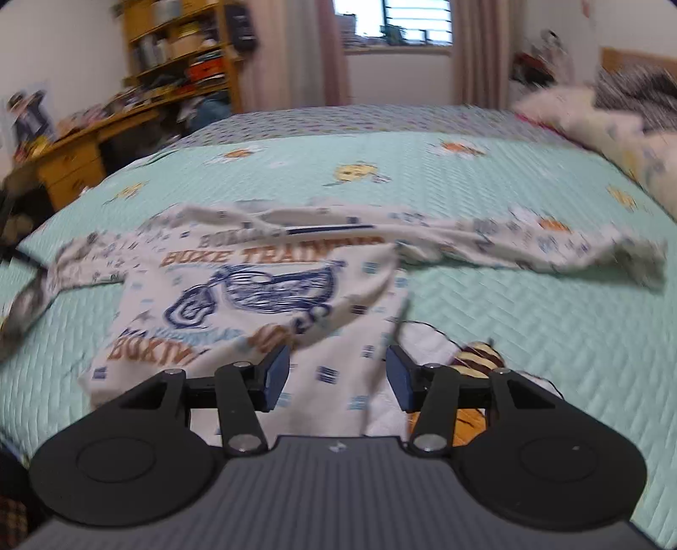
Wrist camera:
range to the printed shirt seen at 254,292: 29.6 cm
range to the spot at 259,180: 57.5 cm
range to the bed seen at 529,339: 22.0 cm
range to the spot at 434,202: 43.1 cm
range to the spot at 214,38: 172.6 cm
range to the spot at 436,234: 34.1 cm
